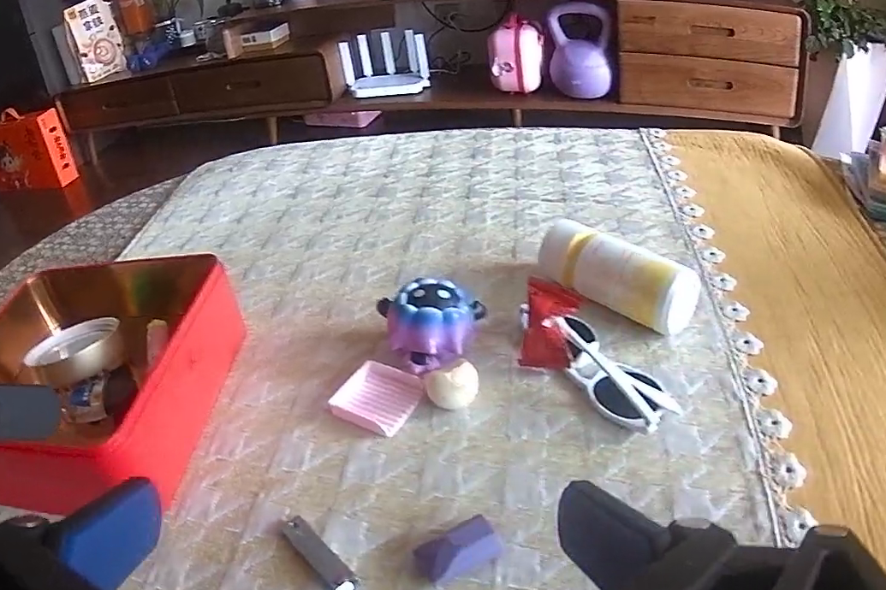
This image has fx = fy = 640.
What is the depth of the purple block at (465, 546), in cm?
29.1
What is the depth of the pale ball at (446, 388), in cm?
34.8
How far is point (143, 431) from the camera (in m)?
0.320
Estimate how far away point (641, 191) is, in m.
0.519
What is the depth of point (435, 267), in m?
0.477
